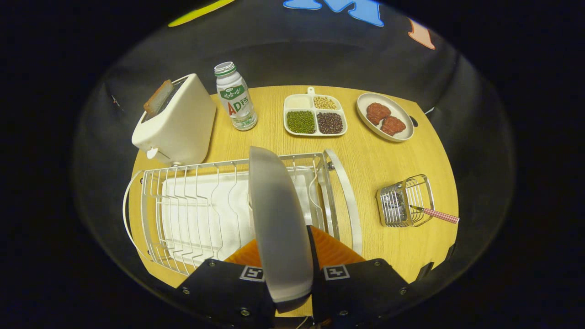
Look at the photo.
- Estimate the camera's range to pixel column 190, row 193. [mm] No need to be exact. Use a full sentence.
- The camera sees pixel column 190, row 193 at a depth of 275 millimeters.
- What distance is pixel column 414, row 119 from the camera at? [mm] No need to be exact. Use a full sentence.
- Pixel column 414, row 119 lies at roughly 408 millimeters from the camera.
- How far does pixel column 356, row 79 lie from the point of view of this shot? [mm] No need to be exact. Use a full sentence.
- From where the picture was taken, pixel column 356, row 79 is about 469 millimeters away.
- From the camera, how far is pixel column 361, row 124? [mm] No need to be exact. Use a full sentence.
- From the lens, pixel column 361, row 124 is about 377 millimeters away.
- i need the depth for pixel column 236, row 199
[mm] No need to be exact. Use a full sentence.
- The z-distance from the camera to pixel column 236, row 199 is 277 millimeters.
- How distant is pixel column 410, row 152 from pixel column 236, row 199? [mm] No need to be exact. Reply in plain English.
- Straight-line distance, pixel column 236, row 199 to pixel column 410, row 152: 481 millimeters.
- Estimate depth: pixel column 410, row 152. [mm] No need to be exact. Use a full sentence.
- In this image, the depth of pixel column 410, row 152 is roughly 349 millimeters.
